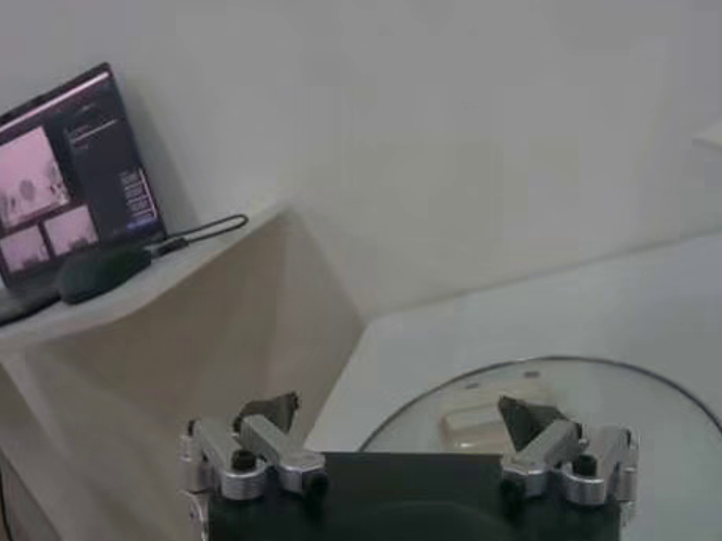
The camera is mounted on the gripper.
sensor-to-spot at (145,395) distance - 939 millimeters
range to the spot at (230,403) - 892 millimeters
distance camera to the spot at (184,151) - 754 millimeters
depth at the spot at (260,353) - 840 millimeters
